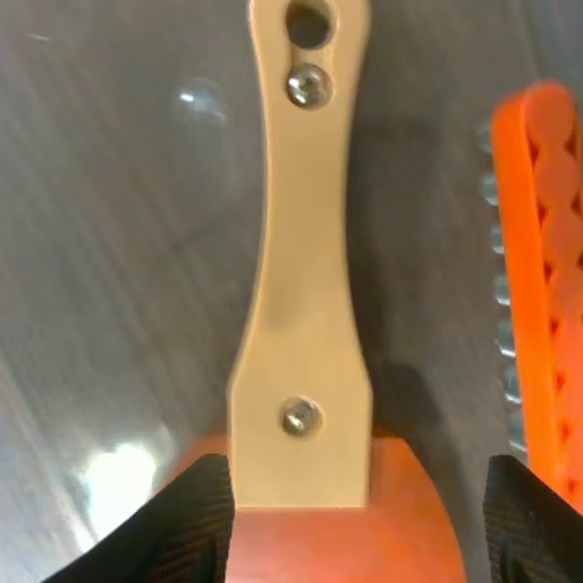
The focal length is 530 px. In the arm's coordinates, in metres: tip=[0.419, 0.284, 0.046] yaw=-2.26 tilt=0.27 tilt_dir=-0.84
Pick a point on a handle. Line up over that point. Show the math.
Handle: at (300, 382)
Spot straight below the gripper: (349, 411)
Gap right in the image ≈ -0.011 m
Gap up in the image ≈ 0.007 m
Image right, in the arm's axes = (cos(yaw), sin(yaw)) = (cos(-2.26), sin(-2.26)) = (-0.636, -0.772)
Image up, in the arm's axes = (-sin(yaw), cos(yaw)) = (0.772, -0.636)
Move = gap right * image right + gap up * image up = -0.011 * (-0.636, -0.772) + 0.007 * (0.772, -0.636) = (0.012, 0.004) m
Goal = tip + move = (0.419, 0.284) + (0.012, 0.004) = (0.431, 0.288) m
Distance to move = sqrt(0.012^2 + 0.004^2) = 0.013 m
Lined up to begin with (within 0.02 m)? 0.013 < 0.02, so yes
